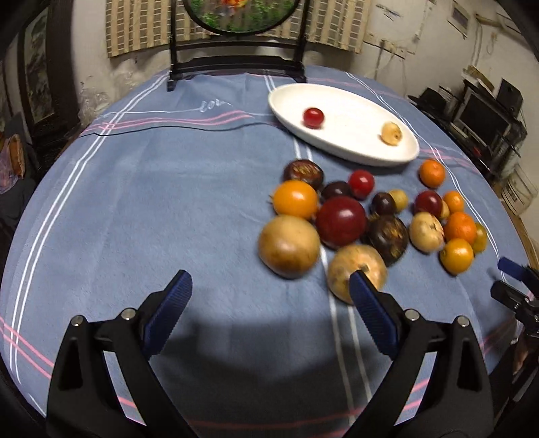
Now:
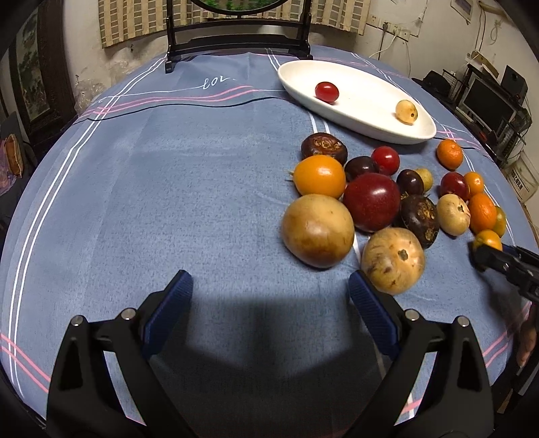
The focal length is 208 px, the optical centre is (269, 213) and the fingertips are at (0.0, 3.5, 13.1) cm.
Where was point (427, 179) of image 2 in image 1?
[401, 200]
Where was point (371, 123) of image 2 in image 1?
[350, 149]
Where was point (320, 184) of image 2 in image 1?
[294, 206]
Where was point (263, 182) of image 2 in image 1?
[247, 203]
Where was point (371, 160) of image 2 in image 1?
[346, 184]
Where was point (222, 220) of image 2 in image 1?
[210, 235]
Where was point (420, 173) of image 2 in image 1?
[394, 195]
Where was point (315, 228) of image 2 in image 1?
[283, 244]
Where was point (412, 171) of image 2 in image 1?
[385, 193]
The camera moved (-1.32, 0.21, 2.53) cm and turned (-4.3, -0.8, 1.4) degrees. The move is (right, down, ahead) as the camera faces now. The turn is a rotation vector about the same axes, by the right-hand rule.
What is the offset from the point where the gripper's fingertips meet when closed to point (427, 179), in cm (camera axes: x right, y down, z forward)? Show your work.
In image 1: (401, 200)
Lens distortion: too large to triangulate
Estimated depth ≈ 15.8 cm
Right of the camera ≈ 15.5 cm
Down from the camera ≈ -3.3 cm
From the fingertips = (right, down, depth) − fingertips = (15.5, -3.3, 15.8) − (0.0, 3.5, 13.1) = (15.5, -6.8, 2.7) cm
Is that point where the fingertips would close? no
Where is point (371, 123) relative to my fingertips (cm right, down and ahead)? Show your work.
In image 1: (350, 149)
Lens distortion: too large to triangulate
Estimated depth ≈ 17.6 cm
Right of the camera ≈ 10.2 cm
Down from the camera ≈ -9.0 cm
From the fingertips = (right, down, depth) − fingertips = (10.2, -9.0, 17.6) − (0.0, 3.5, 13.1) = (10.2, -12.5, 4.5) cm
Is that point where the fingertips would close? no
